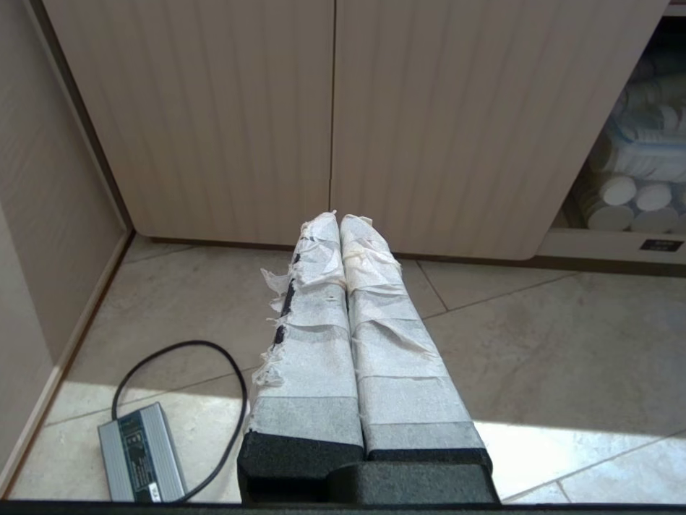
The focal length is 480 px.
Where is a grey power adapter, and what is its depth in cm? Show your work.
Position in the image: (136, 441)
Endpoints: (105, 465), (175, 449)
Apparent span = √((175 − 105)² + (465 − 449)²) = 72 px
True span ≈ 10.8 cm
Distance from the camera = focal length × true span / apparent span = 480 × 10.8 / 72 = 72.0 cm
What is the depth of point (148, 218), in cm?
102.3
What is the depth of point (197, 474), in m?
0.775
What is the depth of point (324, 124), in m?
0.792
